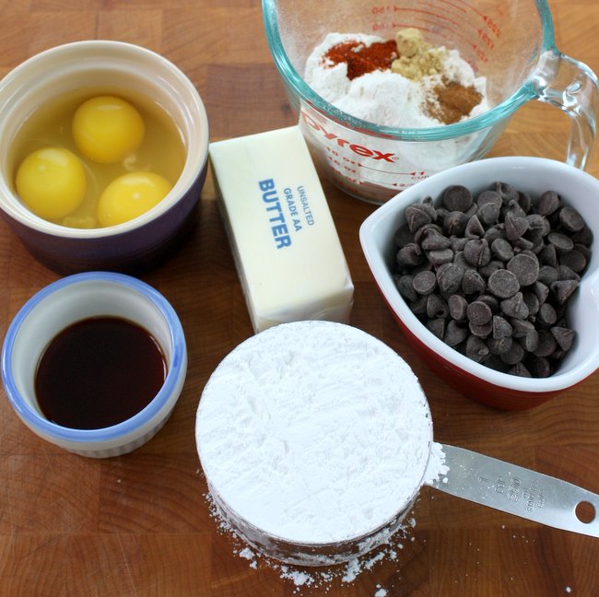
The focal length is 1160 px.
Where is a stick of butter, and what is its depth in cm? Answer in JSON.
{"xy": [281, 229], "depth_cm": 47.6}
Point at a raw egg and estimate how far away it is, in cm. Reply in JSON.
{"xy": [131, 197], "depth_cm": 47.7}
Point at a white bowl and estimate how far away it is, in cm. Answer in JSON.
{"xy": [579, 302], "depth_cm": 46.1}
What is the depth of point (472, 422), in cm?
48.3
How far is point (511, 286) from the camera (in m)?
0.448
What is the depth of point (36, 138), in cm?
49.1
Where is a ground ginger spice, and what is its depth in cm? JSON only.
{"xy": [416, 55], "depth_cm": 50.9}
